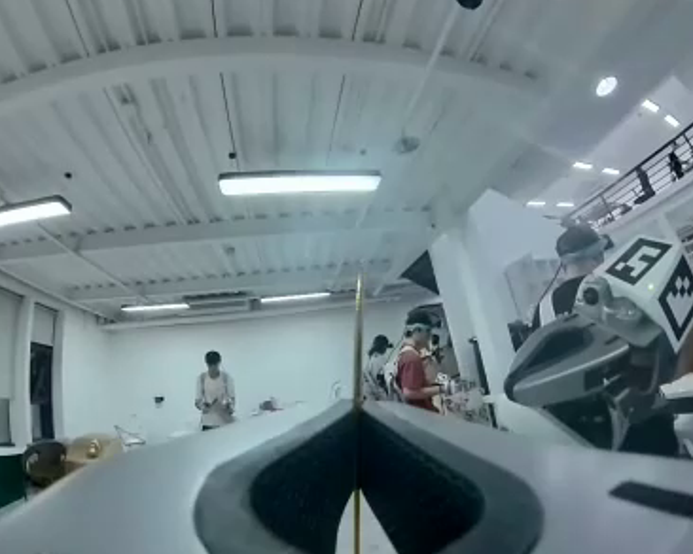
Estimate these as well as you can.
Prompt: Let me check the distance from point (517, 284) to point (334, 193). (in m) Round it. Tell me briefly.
Response: Roughly 2.9 m in a straight line.

Prompt: Can you estimate how far point (519, 173) is from point (408, 241), in m? Round it. Tell me briefly.
Response: ~1.8 m

Prompt: checking depth order, point (408, 29) or point (519, 173) nearer the camera? Answer in a sentence.
Response: Point (408, 29) is the nearer one.

Prompt: For my depth test, please say which of point (517, 284) and point (370, 180) is the farther object. Tell me briefly.
Response: Point (517, 284), I'd say.

Prompt: Estimate the distance from the camera to point (334, 193). (in m) Round it. Answer in a sentence.
Response: That's 2.7 m.

